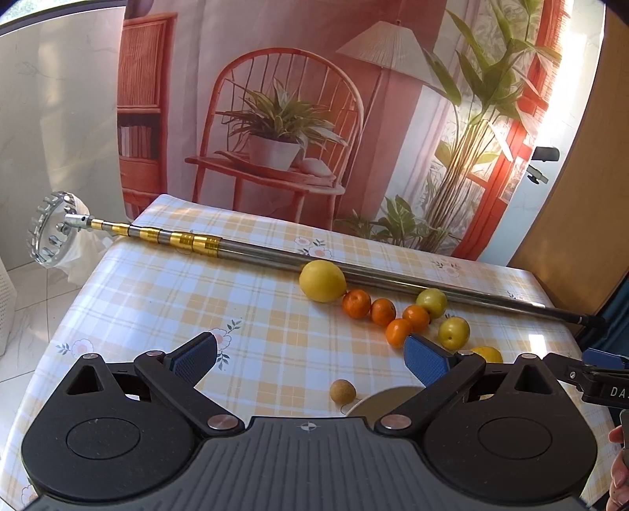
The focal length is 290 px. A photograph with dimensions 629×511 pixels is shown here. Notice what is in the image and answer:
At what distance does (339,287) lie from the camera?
38.2 centimetres

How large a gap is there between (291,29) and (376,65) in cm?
22.0

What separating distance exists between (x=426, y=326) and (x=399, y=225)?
512mm

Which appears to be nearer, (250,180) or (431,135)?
(431,135)

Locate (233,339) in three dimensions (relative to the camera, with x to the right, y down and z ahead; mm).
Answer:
(-87, 85, 326)

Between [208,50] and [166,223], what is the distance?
483 millimetres

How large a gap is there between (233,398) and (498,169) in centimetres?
84.3

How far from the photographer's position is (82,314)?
0.946 feet

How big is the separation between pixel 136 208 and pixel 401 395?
38.34 inches

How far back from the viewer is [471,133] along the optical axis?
0.633 metres

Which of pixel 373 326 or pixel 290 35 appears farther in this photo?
pixel 290 35

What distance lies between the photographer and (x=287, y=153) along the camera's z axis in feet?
2.443

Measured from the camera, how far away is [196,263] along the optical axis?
1.329ft

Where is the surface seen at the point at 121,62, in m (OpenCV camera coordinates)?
(-0.540, -0.588, 0.567)

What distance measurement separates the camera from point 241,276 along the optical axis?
0.406 meters

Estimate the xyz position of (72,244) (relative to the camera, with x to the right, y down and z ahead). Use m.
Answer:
(-0.435, -0.040, 0.415)

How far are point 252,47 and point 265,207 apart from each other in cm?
46.0

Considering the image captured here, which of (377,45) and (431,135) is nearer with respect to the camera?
(377,45)

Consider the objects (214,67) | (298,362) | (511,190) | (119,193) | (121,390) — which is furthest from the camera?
(119,193)

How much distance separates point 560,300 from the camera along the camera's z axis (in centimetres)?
58.1

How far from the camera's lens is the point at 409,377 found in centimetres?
33.2

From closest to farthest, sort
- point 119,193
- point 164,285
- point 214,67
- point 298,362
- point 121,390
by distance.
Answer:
point 121,390 → point 298,362 → point 164,285 → point 214,67 → point 119,193

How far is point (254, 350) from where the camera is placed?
12.65 inches
